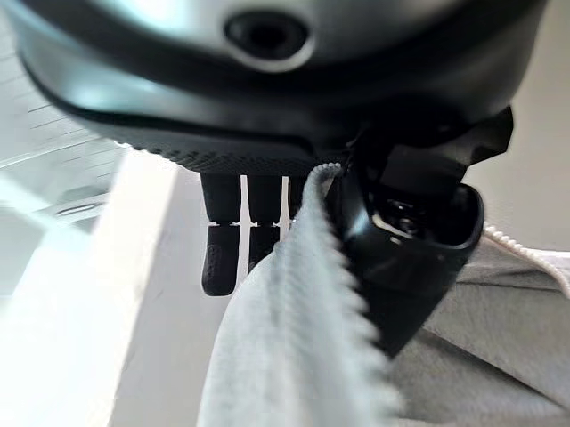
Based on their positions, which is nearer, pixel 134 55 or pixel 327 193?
pixel 134 55

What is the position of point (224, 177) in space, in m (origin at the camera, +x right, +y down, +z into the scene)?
(-0.035, -0.023, 0.131)

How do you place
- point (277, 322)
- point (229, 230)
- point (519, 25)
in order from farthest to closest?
1. point (229, 230)
2. point (277, 322)
3. point (519, 25)

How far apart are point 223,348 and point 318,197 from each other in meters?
0.06

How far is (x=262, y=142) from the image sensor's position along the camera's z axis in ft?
0.22

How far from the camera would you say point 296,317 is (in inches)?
2.50

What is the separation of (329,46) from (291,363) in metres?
0.06

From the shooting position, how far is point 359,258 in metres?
0.06

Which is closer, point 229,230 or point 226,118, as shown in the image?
point 226,118

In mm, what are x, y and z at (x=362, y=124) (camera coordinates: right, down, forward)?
(14, -22, 60)

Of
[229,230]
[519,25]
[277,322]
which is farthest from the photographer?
[229,230]

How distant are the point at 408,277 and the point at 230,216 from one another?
107 mm

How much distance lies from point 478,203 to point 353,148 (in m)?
0.03

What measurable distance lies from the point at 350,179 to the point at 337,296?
0.089ft

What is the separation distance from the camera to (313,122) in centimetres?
6.1

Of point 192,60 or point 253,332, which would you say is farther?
point 253,332

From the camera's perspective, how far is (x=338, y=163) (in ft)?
0.25

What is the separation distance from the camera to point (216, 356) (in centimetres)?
9.8

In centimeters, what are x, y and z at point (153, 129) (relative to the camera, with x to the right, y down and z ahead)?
(-3.4, -2.2, 6.3)

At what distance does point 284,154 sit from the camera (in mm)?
73

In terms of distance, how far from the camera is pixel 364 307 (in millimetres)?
61

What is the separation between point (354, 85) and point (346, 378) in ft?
0.19

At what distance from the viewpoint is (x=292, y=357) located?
0.06m
